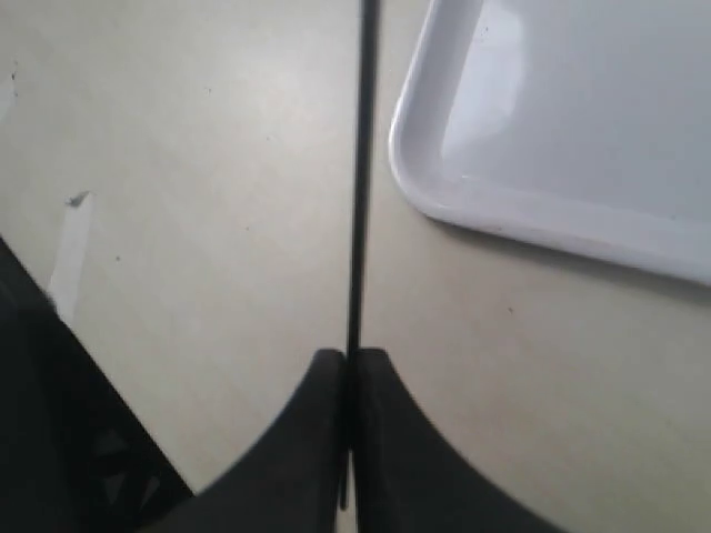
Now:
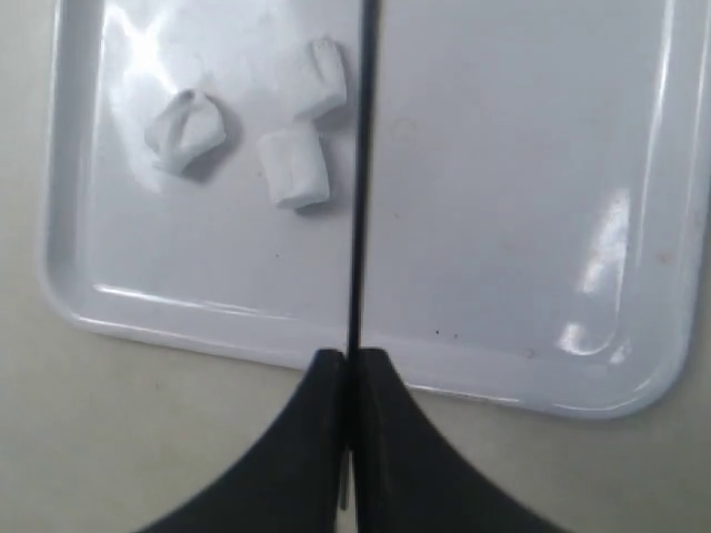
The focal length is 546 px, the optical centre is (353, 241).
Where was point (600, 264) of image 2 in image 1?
out of view
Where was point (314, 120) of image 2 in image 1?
out of view
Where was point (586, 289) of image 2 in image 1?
out of view
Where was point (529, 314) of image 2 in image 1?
out of view
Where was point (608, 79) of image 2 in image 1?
out of view
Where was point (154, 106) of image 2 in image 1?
out of view
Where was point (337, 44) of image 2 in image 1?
out of view
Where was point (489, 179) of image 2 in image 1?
out of view
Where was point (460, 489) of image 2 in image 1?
on the gripper
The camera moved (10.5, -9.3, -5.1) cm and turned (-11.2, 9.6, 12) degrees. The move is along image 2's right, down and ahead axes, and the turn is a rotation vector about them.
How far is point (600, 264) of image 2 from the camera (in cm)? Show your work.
Same point in image 1: out of view, so can't triangulate
Depth ≈ 19.4 cm
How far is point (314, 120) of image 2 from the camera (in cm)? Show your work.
Same point in image 1: out of view, so can't triangulate
Depth ≈ 21.9 cm
